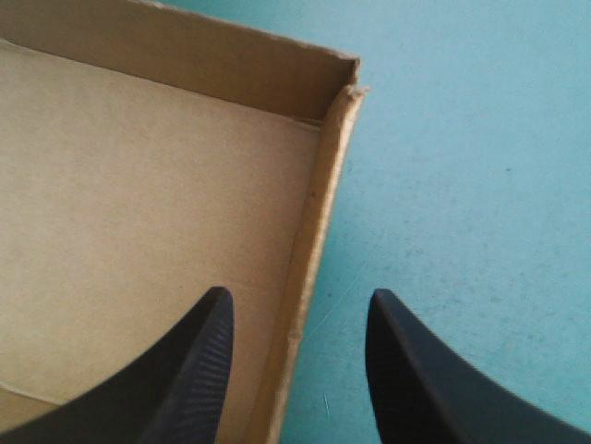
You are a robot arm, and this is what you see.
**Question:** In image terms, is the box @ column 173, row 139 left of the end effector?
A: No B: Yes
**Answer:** B: Yes

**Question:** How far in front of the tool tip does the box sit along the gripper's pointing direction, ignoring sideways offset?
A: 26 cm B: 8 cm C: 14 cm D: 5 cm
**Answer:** C: 14 cm

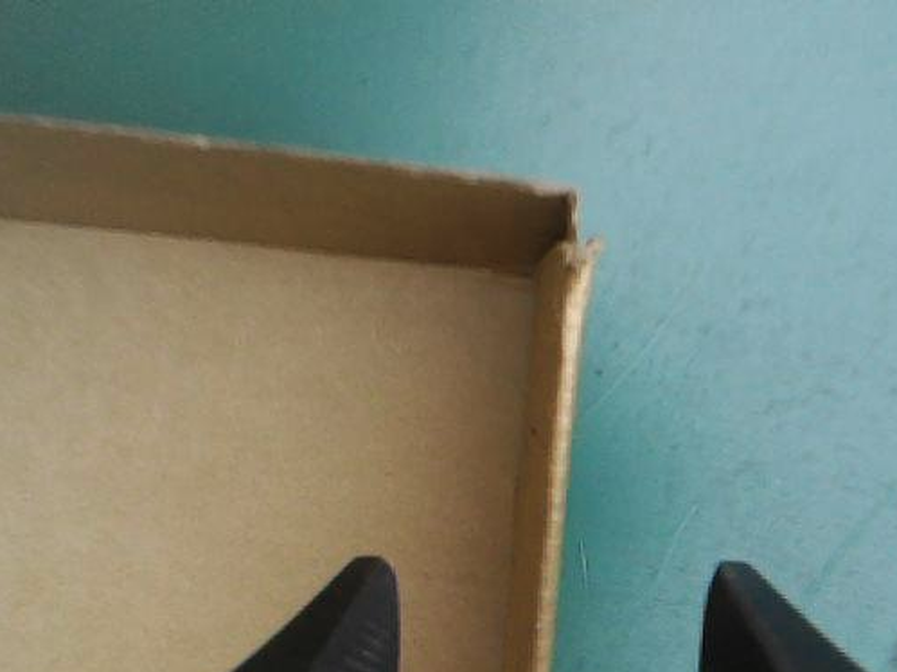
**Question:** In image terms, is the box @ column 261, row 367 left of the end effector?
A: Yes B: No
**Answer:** A: Yes

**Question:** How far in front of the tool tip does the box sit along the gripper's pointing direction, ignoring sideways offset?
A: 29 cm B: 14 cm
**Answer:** B: 14 cm

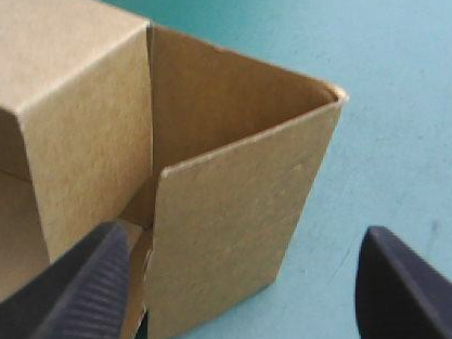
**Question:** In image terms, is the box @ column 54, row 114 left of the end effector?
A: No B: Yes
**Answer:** B: Yes

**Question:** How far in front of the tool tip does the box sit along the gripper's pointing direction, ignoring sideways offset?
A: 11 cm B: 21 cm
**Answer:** A: 11 cm

